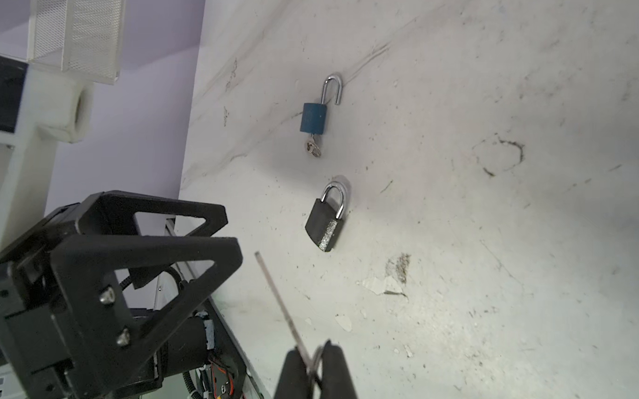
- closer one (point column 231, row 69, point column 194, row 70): point column 231, row 69
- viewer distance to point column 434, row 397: 7.4 inches
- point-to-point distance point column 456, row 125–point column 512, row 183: 1.7 inches
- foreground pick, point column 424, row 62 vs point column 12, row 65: point column 12, row 65
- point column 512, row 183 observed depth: 6.3 inches
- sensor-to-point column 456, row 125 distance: 7.2 inches
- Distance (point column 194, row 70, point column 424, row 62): 20.8 inches
